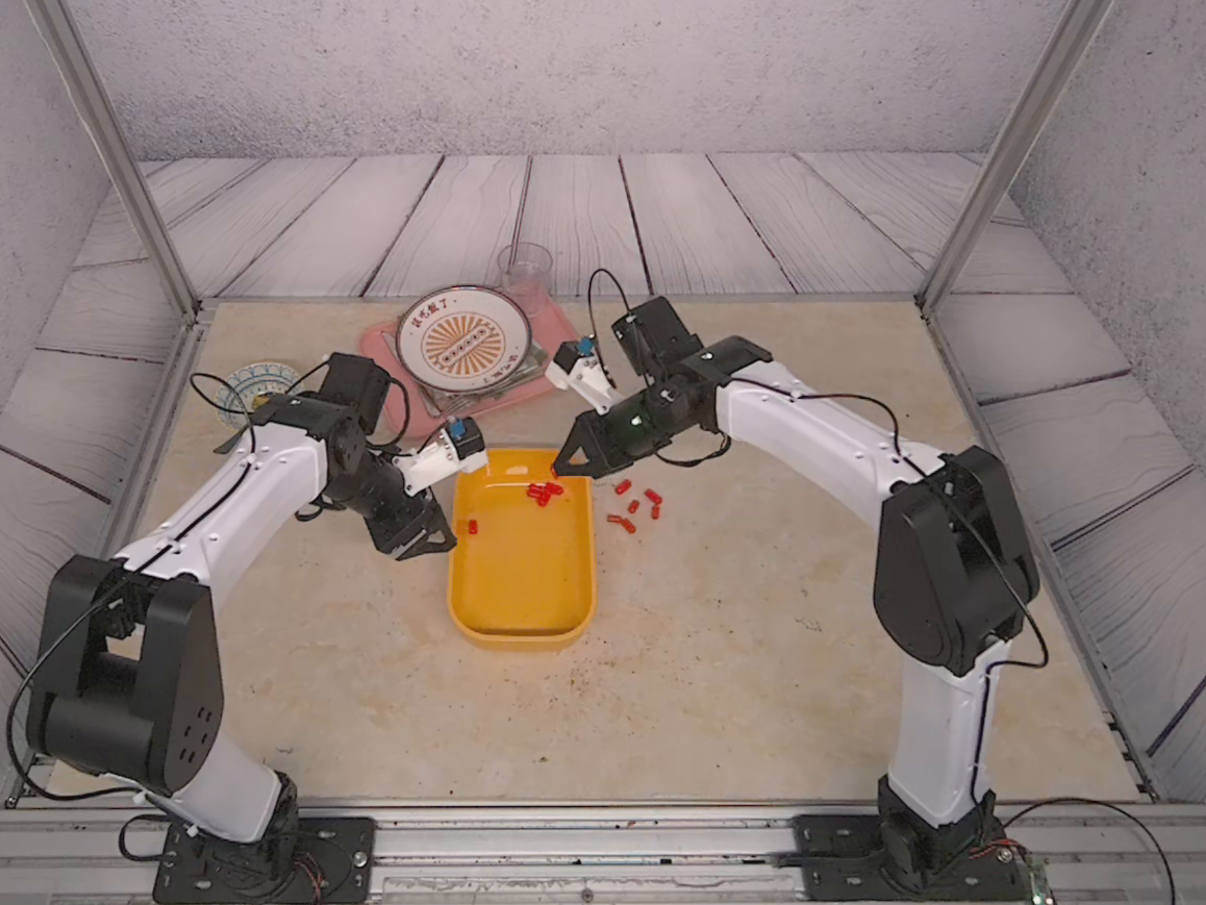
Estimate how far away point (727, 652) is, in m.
0.885
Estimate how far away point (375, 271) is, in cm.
123.3
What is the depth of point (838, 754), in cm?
81.5
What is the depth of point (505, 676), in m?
0.863
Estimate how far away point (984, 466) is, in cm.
53.3
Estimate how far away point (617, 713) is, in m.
0.841
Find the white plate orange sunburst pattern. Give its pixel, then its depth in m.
(466, 338), 1.163 m
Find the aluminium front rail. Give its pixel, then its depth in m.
(1078, 854), 0.759 m
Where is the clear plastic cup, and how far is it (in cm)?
(525, 268), 122.1 cm
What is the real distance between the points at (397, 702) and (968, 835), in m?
0.539
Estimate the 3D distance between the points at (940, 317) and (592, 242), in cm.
58.3
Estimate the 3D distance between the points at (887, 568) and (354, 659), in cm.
58.9
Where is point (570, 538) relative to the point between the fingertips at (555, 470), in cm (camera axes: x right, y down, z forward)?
2.2, 9.5, 7.7
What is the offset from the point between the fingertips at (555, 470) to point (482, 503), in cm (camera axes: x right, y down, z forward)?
-8.7, 5.9, 12.0
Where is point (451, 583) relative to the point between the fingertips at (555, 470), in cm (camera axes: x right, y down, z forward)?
-11.6, 12.3, -1.4
